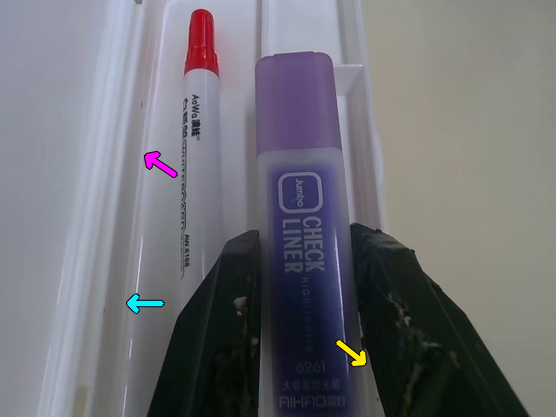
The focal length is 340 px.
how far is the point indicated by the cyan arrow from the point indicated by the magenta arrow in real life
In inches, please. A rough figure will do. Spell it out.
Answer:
two inches
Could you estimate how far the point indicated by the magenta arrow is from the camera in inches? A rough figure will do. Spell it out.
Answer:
six inches
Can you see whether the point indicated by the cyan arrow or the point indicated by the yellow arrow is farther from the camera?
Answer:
the point indicated by the cyan arrow
